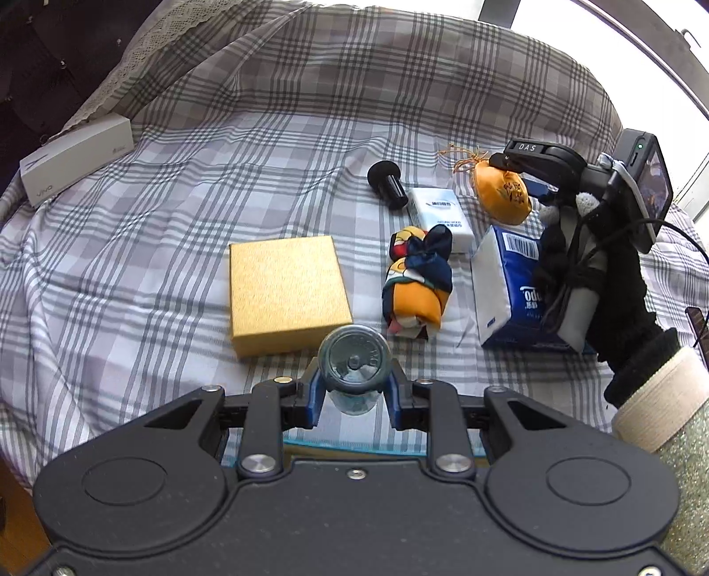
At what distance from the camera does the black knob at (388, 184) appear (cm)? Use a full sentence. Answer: The black knob at (388, 184) is at a depth of 35.1 centimetres.
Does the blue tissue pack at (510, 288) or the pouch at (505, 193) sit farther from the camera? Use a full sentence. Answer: Of the blue tissue pack at (510, 288) and the pouch at (505, 193), the one with the larger depth is the pouch.
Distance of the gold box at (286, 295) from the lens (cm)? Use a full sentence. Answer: The camera is separated from the gold box at (286, 295) by 23.5 centimetres.
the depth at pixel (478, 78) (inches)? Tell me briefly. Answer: Measured from the camera, pixel (478, 78) is 16.5 inches away.
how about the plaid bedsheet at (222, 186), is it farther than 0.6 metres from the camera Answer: no
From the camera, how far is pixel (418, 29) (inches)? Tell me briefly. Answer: Along the camera's viewing axis, pixel (418, 29) is 15.0 inches out.
